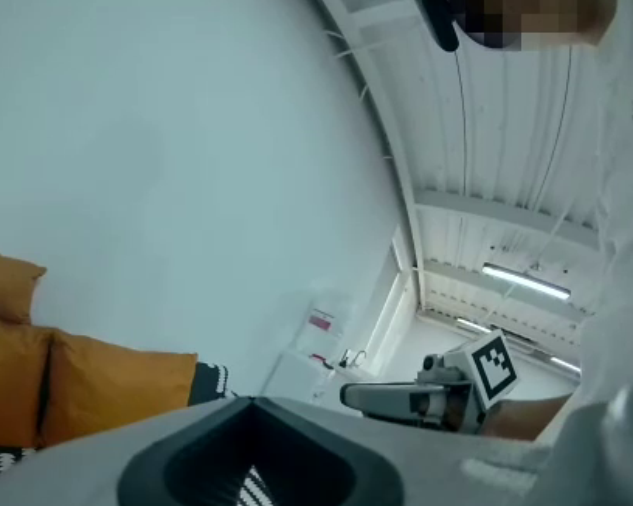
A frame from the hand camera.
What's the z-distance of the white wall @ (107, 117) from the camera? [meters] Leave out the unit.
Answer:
0.475
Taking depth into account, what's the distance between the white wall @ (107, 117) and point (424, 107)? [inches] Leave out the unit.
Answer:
82.5
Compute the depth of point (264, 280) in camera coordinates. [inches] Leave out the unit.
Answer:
46.4
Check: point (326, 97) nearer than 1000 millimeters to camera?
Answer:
No.
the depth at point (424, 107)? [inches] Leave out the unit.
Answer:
69.7
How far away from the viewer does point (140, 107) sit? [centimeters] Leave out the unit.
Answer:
55.4
